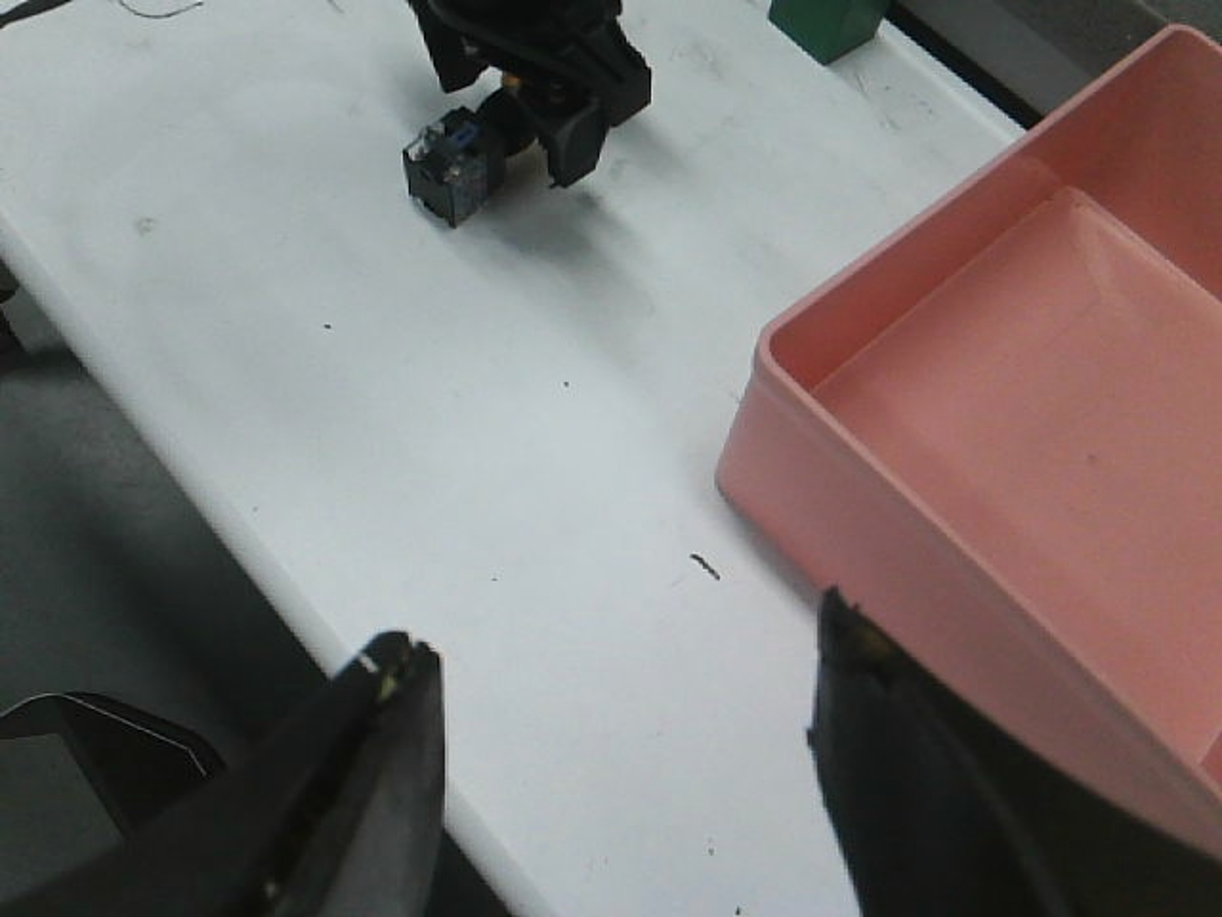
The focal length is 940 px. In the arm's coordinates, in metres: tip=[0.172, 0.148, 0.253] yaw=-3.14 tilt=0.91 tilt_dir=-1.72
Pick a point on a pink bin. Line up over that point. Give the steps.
Pink bin: at (978, 434)
Where the gripper would land: (500, 889)
Gap right in the picture ≈ 0.210 m
Gap up in the picture ≈ 0.188 m
Picture right, in the arm's axes = (cos(yaw), sin(yaw)) = (cos(-3.14), sin(-3.14)) = (-1.000, -0.002)
Picture up, in the arm's axes = (-sin(yaw), cos(yaw)) = (0.002, -1.000)
Move = gap right · picture right + gap up · picture up = 0.210 · (-1.000, -0.002) + 0.188 · (0.002, -1.000) = (-0.210, -0.188) m
Goal = tip + move = (0.172, 0.148) + (-0.210, -0.188) = (-0.038, -0.040) m
Length of the move = √((-0.210)² + (-0.188)²) = 0.282 m
Lined up to begin with (within 0.02 m)? 0.282 ≥ 0.02, so no
